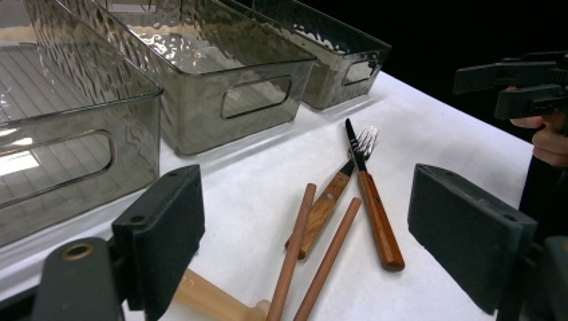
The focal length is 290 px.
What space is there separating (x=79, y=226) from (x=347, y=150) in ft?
0.82

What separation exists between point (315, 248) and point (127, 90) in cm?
17.6

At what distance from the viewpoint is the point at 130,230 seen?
63 mm

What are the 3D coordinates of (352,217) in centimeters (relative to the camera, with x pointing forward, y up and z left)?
(22.1, -4.3, -5.2)

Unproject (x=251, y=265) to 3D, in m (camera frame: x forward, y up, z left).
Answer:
(0.186, -0.067, 0.021)

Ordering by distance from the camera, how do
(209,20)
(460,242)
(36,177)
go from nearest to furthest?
(460,242) < (36,177) < (209,20)

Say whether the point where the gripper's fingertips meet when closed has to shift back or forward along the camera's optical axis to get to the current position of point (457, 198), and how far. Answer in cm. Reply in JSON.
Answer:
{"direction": "back", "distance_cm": 3.7}

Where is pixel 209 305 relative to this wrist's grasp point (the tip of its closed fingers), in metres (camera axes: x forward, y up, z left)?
(0.040, -0.069, 0.049)

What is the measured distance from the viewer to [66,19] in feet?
0.79

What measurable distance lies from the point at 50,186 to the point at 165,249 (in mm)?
128

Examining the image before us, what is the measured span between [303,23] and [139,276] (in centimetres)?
51.2

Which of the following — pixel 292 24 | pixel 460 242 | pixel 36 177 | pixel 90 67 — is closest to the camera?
pixel 460 242

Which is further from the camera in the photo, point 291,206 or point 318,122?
point 318,122

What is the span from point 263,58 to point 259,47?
14 mm

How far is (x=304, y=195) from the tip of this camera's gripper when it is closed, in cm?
11.6

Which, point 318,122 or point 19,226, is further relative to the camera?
point 318,122

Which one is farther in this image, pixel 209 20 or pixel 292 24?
pixel 292 24

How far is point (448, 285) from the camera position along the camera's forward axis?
21.4 centimetres

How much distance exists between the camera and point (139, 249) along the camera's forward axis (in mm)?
63

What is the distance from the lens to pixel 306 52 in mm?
303

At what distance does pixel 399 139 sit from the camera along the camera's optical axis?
0.37m

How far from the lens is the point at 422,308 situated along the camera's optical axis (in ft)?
0.64

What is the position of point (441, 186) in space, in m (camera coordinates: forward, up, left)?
(0.082, -0.007, -0.044)

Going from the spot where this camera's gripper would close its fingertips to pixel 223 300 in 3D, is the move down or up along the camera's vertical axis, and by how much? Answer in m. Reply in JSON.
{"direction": "down", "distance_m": 0.069}

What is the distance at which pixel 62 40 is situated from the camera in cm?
26.1

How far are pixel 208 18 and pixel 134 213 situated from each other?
38.7 centimetres

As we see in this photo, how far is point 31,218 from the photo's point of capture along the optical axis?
156 millimetres
